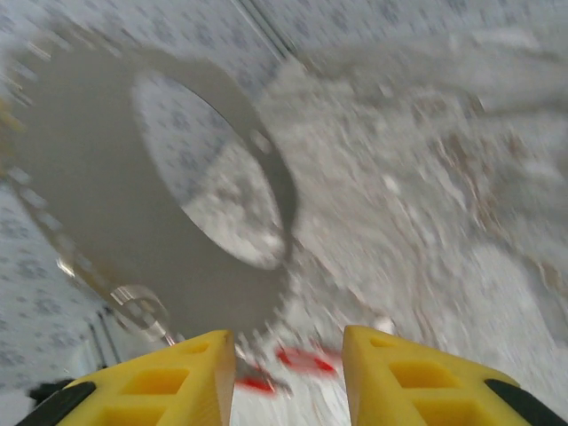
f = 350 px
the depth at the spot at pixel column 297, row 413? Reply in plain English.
The spot at pixel column 297, row 413 sits about 0.369 meters away.
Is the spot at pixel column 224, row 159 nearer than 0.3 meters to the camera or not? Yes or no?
no
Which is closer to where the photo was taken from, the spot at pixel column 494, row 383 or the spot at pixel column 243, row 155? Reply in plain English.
That would be the spot at pixel column 494, row 383.
